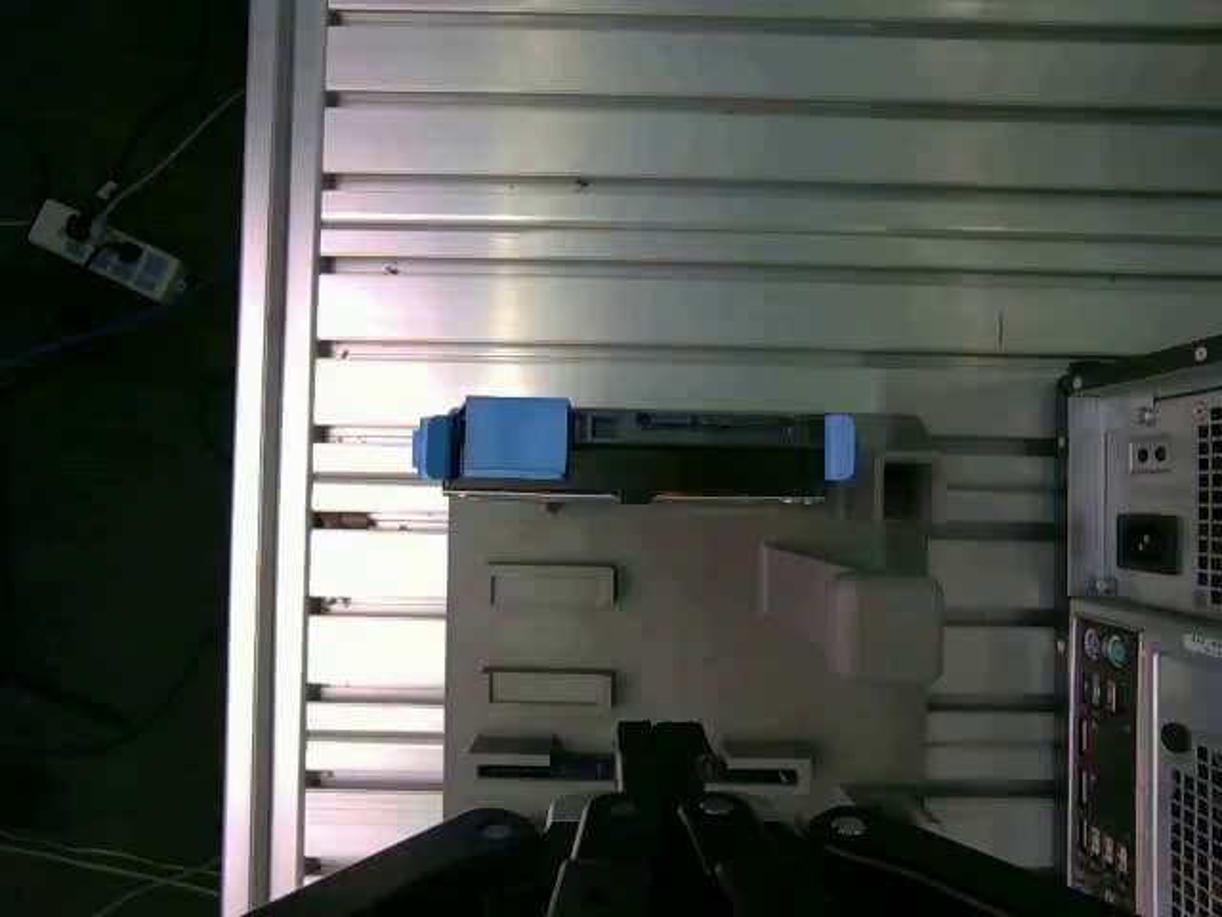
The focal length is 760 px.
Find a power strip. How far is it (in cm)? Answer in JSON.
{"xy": [155, 276], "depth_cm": 115.6}
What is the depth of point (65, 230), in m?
1.148
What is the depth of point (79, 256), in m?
1.139
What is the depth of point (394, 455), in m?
0.352
